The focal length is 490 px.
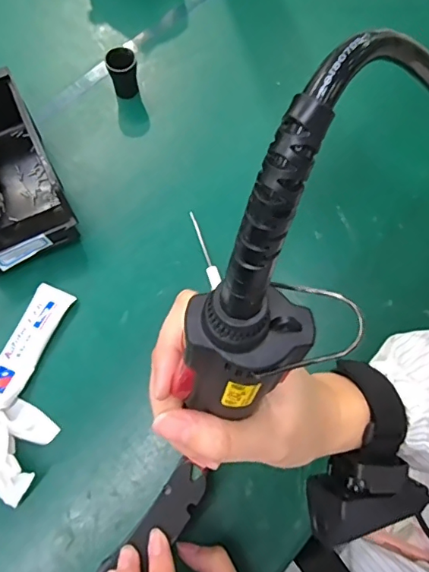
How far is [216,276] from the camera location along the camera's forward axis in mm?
482

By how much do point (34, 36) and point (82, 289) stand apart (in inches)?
12.62

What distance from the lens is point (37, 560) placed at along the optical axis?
0.427 m

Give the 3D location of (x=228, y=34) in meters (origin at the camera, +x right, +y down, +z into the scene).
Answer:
(0.016, -0.308, 0.569)

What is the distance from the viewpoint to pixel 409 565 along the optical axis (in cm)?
40.7

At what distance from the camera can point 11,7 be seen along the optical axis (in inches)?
22.51

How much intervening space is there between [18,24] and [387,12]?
1.500ft

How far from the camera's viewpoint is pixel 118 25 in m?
0.574

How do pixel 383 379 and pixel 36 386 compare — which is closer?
pixel 383 379

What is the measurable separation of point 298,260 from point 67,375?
243mm

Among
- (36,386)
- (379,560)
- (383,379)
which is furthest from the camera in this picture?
(36,386)

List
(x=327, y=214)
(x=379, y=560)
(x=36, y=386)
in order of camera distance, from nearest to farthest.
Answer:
(x=379, y=560)
(x=36, y=386)
(x=327, y=214)

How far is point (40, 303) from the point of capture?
18.39 inches

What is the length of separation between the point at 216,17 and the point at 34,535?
57.2 centimetres

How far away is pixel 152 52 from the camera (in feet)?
1.847

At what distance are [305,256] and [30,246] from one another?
26.4 cm

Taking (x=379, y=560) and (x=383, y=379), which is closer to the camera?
(x=383, y=379)

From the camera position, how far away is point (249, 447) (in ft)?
0.738

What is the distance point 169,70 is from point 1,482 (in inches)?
17.54

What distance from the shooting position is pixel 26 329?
456 millimetres

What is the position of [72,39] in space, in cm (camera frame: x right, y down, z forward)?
(-16.9, -29.4, 55.7)

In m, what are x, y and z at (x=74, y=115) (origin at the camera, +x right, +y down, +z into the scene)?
(-0.156, -0.190, 0.529)

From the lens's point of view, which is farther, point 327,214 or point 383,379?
point 327,214
